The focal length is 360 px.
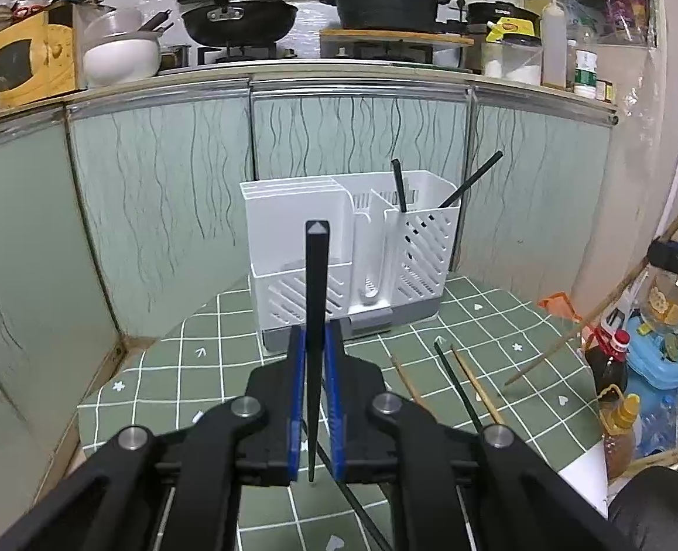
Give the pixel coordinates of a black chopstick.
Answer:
(316,307)

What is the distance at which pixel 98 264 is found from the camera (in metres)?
0.789

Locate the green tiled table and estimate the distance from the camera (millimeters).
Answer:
[206,388], 357 millimeters

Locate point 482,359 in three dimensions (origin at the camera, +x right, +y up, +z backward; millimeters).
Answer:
(176, -105, -410)

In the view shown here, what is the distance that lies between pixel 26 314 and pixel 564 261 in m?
1.293

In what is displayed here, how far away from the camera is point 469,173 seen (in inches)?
27.95

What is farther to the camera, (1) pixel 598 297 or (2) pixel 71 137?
(1) pixel 598 297

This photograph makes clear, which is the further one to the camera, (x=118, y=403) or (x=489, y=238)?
(x=489, y=238)

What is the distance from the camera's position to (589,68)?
0.628m

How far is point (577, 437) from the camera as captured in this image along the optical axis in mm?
297

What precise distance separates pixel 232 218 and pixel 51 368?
0.546 m

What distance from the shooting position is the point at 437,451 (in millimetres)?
67

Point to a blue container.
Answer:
(663, 359)

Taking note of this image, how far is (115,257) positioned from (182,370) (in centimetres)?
58.2

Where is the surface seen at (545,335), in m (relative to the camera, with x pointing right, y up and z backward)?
(0.287, -0.087, -0.438)

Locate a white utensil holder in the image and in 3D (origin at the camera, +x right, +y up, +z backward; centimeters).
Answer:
(346, 249), at (0.8, 2.8, -37.9)

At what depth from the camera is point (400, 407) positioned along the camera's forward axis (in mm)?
80

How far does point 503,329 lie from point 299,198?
32.6 cm

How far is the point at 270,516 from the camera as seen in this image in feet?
0.799

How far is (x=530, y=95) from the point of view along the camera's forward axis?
63.0 centimetres

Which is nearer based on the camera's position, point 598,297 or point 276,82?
point 276,82
